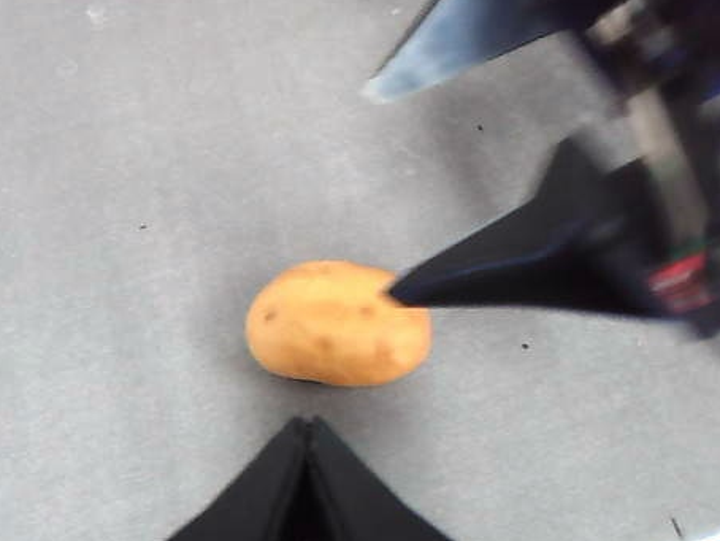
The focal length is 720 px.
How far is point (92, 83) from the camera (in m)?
0.495
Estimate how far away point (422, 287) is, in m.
0.220
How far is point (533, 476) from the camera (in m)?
0.352
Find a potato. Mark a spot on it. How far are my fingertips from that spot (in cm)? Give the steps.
Where the fingertips would meet: at (310, 469), depth ≈ 12.3 cm
Potato: at (322, 322), depth ≈ 32.0 cm
Ahead = object depth - fingertip depth = 32.0 - 12.3 = 19.7 cm
Right of the fingertips ≈ 0.7 cm
Down from the fingertips ≈ -1.8 cm
Total distance = √(ahead² + right² + down²) = √(19.7² + 0.7² + (-1.8)²) = 19.8 cm
